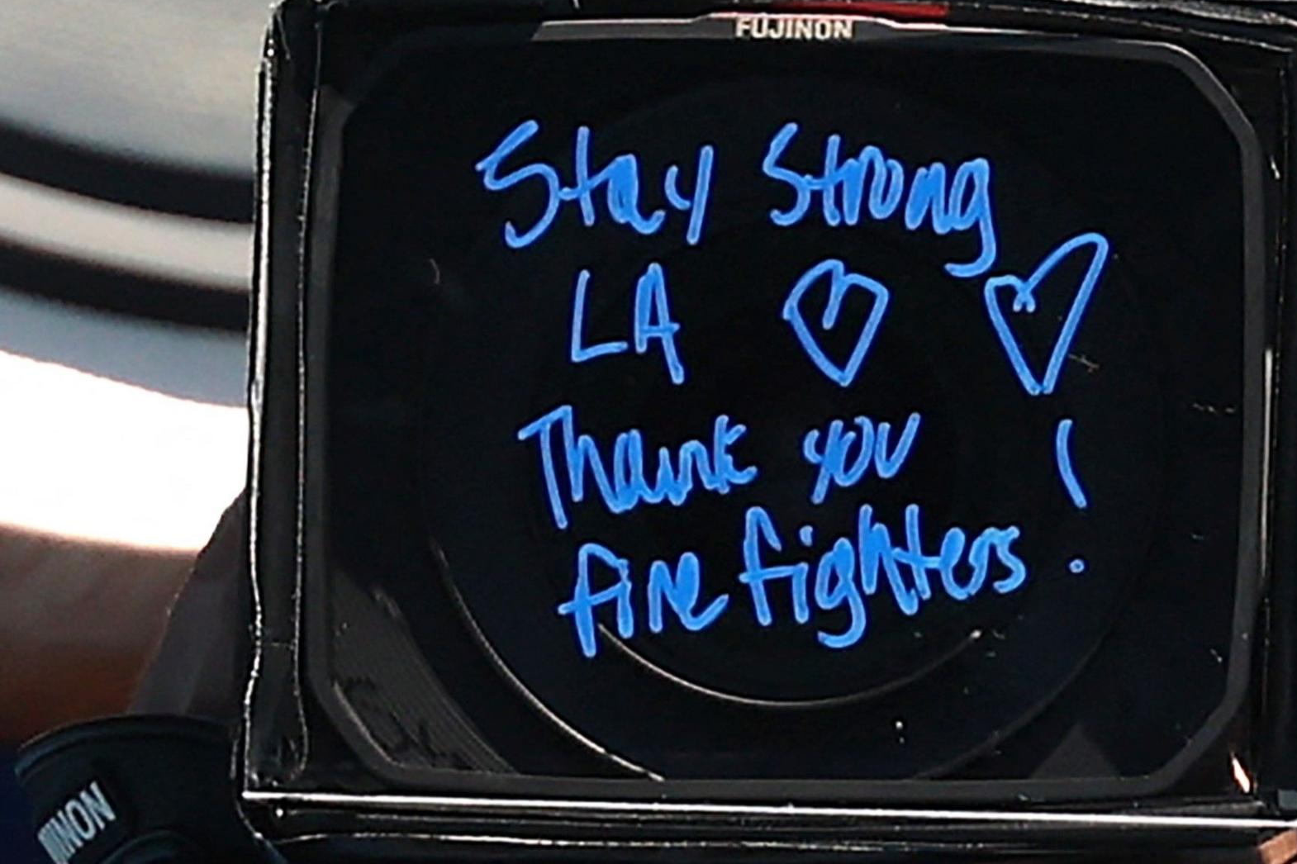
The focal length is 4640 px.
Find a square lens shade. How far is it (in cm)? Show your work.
Position in the image: (787, 402)
Opposite edges: (327, 382), (1261, 429)
Size in the image = √((1261 - 327)² + (429 - 382)²) = 935 px
Physical size ≈ 22.5 cm
Depth = focal length · physical size / size in the image = 4640 · 22.5 / 935 = 111.7 cm
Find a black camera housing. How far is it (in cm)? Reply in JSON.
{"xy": [425, 302], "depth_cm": 112.1}
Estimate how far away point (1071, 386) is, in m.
1.116
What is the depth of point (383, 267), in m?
1.121
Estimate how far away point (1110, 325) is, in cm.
111.6
